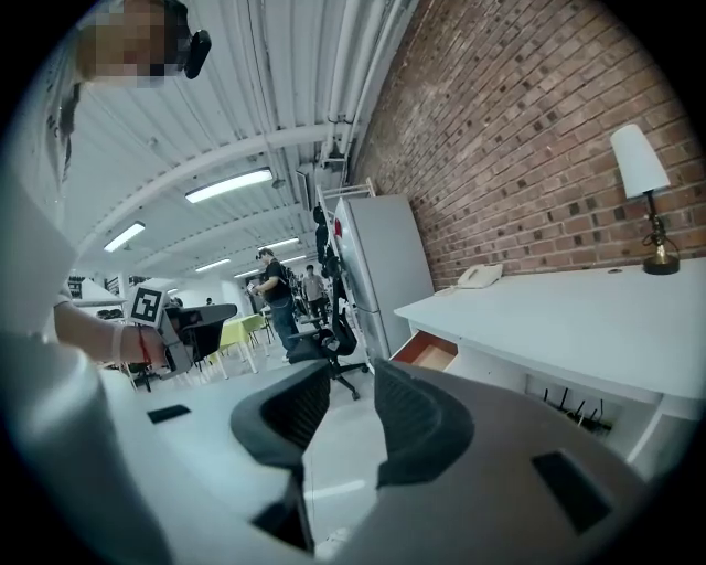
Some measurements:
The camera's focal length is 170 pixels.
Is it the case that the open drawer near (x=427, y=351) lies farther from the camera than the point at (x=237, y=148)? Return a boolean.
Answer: False
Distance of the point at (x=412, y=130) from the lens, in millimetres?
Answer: About 942mm
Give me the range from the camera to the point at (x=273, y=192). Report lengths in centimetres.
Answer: About 272.7cm
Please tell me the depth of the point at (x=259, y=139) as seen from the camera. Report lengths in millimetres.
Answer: About 1435mm
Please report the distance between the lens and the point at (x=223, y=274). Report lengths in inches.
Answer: About 148.5in
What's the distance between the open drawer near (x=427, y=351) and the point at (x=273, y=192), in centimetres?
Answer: About 335.6cm
